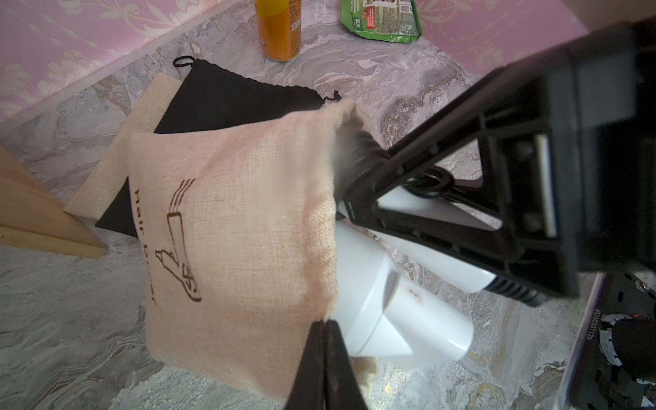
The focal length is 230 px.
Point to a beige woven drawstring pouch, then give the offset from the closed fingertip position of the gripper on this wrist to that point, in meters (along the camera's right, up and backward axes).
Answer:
[241, 231], offset (-0.042, 0.036, -0.019)

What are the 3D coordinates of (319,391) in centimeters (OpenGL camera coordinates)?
(-0.2, -4.8, -6.2)

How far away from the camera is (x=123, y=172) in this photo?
0.29 meters

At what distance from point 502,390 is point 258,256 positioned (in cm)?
34.0

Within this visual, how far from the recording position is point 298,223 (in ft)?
0.33

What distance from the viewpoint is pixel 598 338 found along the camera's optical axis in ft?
0.96

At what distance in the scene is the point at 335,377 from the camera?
2.58 inches

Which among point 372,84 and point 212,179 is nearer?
point 212,179

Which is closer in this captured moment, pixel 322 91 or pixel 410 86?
pixel 322 91

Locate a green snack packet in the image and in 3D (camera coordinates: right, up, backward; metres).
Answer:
(382, 19), at (0.104, 0.312, -0.422)

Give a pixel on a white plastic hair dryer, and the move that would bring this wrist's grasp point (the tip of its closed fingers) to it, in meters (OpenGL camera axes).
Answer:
(377, 308), offset (0.022, 0.008, -0.002)

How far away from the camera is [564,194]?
6.2 centimetres

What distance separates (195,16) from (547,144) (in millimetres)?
539

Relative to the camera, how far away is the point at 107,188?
0.916 ft

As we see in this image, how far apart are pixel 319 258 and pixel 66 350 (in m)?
0.32

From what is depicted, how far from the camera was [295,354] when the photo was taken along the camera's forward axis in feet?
0.32

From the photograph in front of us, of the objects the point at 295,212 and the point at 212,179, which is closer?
the point at 295,212

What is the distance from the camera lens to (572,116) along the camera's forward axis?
0.06 m

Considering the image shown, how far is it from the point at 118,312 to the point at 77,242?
8.0 centimetres

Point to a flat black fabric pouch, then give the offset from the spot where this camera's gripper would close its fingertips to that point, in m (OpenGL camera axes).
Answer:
[227,102], offset (-0.138, 0.180, -0.228)

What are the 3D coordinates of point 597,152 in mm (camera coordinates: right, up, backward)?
(68, 11, -58)
